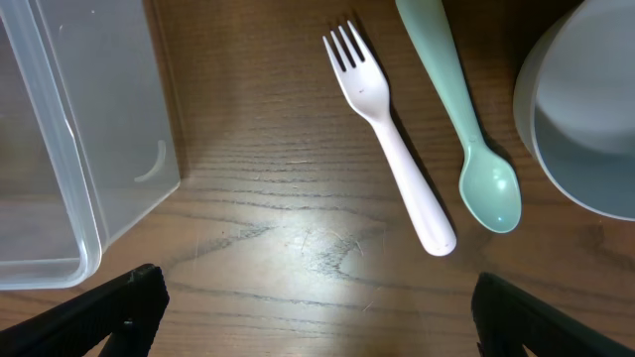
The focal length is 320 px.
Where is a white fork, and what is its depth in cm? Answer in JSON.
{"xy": [360, 78], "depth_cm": 19.0}
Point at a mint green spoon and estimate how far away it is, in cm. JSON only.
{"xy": [488, 182], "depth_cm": 19.7}
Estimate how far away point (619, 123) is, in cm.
18.3
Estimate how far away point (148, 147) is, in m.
0.20
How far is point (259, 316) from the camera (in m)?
0.26
